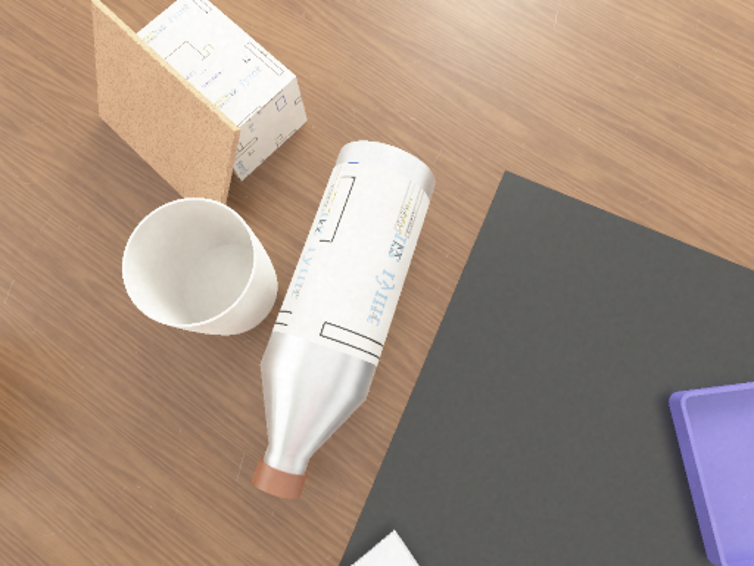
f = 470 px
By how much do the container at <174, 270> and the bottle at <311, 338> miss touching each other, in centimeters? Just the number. 1.2
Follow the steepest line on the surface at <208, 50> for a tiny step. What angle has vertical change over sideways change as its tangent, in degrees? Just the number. 0
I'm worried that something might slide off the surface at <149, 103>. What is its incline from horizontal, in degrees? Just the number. 57
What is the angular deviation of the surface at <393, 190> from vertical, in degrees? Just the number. 69
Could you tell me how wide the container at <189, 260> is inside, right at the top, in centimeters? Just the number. 7.2
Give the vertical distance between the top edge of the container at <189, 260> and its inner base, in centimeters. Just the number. 7.4
